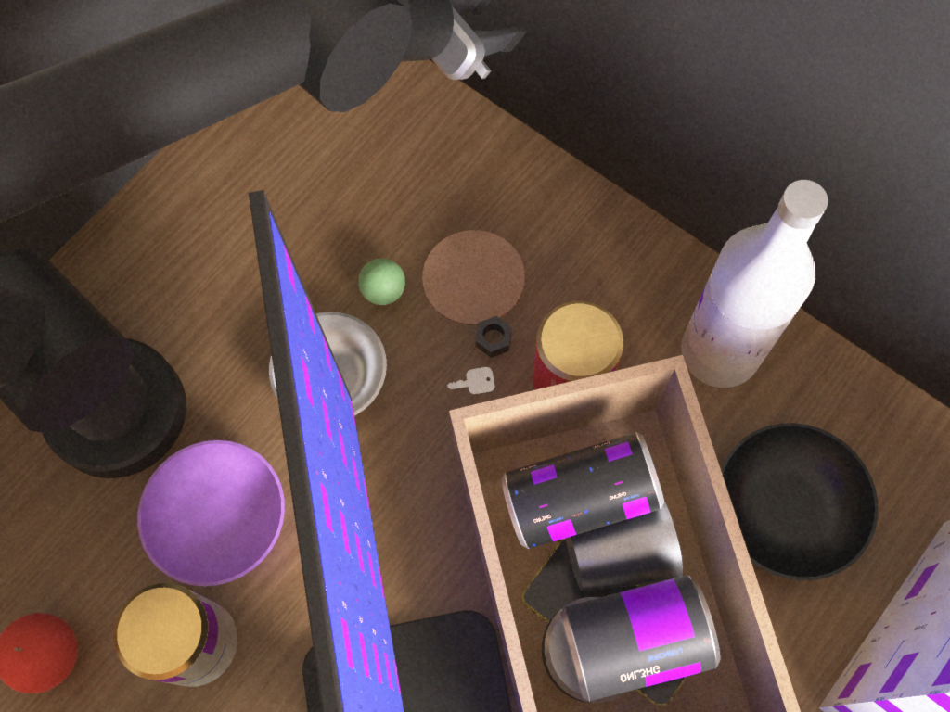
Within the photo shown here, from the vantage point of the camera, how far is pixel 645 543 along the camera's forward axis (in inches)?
34.83

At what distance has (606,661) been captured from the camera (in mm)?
812

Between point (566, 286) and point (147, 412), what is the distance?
1.352 feet

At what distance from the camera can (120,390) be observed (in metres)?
0.916

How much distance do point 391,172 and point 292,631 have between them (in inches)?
18.19

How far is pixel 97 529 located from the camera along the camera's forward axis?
97.8 cm

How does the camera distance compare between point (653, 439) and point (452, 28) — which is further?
point (653, 439)

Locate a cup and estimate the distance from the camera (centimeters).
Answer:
[627, 553], 88.6 centimeters

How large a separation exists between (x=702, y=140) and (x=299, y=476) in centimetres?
68.4

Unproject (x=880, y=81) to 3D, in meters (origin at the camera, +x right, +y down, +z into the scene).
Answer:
(0.314, -0.213, 0.831)

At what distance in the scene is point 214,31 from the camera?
0.742m

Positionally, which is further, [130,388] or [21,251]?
[130,388]

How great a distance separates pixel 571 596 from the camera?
0.937 metres

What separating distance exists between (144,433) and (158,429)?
0.50 inches

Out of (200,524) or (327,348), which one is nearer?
(327,348)

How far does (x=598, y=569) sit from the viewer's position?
889mm

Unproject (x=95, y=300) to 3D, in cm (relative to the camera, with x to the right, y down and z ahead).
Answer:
(-37.3, -5.4, 105.5)

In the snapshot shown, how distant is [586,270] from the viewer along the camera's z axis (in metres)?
1.055
